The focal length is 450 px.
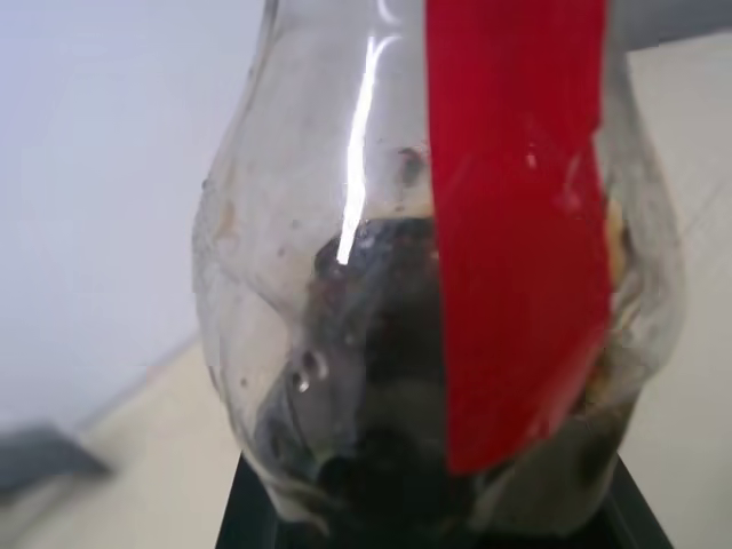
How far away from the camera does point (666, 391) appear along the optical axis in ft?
0.767

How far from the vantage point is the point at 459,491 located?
65mm

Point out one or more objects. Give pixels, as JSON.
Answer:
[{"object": "red label", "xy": [515, 216]}]

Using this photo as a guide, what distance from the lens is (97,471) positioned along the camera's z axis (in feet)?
1.377

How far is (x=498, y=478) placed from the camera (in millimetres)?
68

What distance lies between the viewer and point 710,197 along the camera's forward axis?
33.9cm
